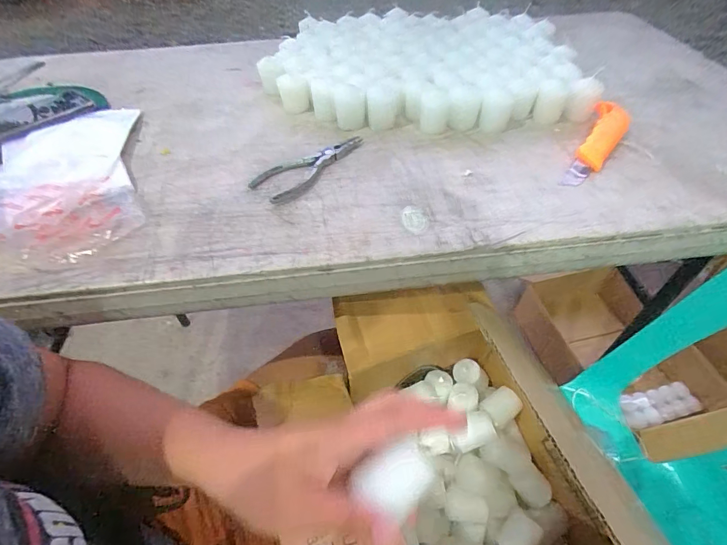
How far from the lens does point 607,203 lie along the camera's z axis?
1.347 ft

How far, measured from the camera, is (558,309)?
3.911 feet

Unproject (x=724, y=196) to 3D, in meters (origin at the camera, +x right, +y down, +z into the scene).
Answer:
(0.374, -0.079, 0.407)

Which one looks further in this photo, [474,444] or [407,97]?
[407,97]

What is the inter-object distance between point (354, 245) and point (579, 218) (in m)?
0.228

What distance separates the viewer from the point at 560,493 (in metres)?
0.450

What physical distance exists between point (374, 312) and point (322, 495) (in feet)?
0.795

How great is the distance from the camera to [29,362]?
0.250m

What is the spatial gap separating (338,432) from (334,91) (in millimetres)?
431

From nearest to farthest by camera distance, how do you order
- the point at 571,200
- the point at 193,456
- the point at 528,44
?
1. the point at 193,456
2. the point at 571,200
3. the point at 528,44

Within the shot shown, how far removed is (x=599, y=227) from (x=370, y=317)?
0.250m

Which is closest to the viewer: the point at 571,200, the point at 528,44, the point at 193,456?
the point at 193,456

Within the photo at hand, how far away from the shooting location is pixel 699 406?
0.937 meters

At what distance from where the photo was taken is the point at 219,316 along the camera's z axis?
3.876 ft

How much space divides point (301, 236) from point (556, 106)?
0.389 meters

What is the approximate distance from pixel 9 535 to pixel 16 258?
255 millimetres

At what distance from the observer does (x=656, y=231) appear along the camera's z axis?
38.2 cm

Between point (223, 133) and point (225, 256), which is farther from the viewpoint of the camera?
point (223, 133)

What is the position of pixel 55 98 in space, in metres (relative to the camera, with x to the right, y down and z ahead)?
(-0.442, -0.251, 0.564)

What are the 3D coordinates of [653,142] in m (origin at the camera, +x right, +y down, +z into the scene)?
(0.356, -0.159, 0.482)

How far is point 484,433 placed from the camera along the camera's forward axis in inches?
17.62

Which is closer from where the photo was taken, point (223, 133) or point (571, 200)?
point (571, 200)

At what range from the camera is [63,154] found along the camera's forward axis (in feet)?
1.502
